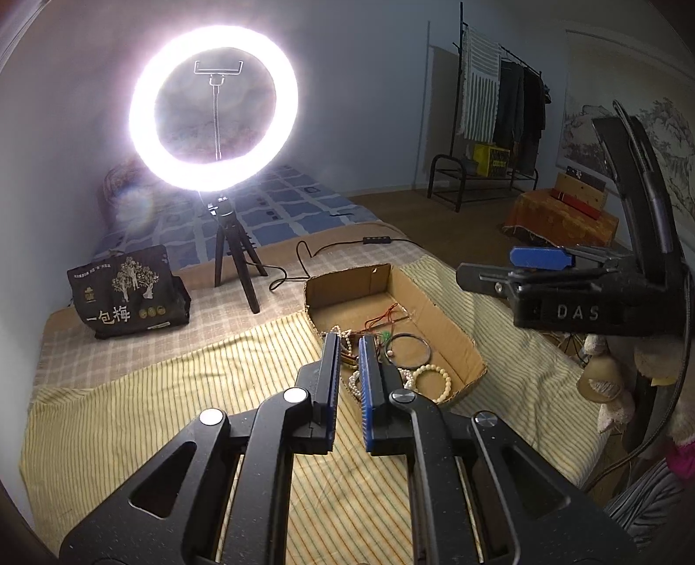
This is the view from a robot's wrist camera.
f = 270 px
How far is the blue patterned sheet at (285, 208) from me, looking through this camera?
around 897 mm
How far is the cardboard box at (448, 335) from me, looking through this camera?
around 360 mm
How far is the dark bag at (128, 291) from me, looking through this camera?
around 341 mm
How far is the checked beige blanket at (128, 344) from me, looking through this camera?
around 349 mm
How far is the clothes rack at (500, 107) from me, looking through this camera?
around 1634 mm
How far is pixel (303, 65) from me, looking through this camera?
around 1256 mm
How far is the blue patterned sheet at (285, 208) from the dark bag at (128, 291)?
around 638 mm
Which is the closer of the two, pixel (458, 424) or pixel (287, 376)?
pixel (458, 424)
